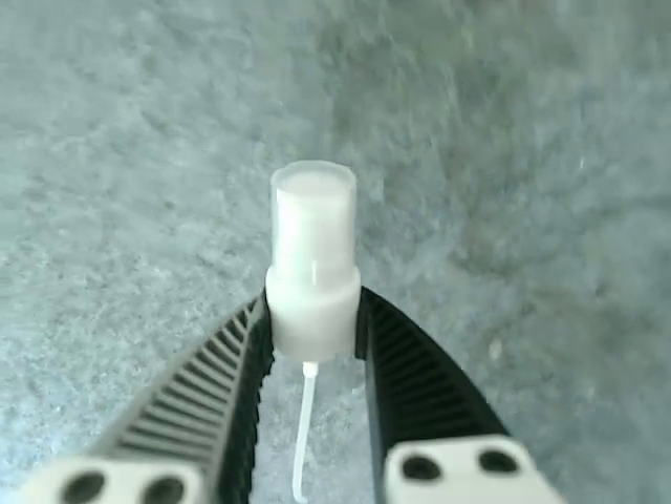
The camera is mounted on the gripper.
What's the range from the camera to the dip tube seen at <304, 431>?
223mm

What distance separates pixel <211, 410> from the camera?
89mm

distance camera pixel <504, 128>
193mm

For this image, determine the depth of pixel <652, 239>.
193mm

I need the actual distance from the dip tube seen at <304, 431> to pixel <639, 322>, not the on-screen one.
154mm

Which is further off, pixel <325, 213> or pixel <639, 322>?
Pixel <639, 322>

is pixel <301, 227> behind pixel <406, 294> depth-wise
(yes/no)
No

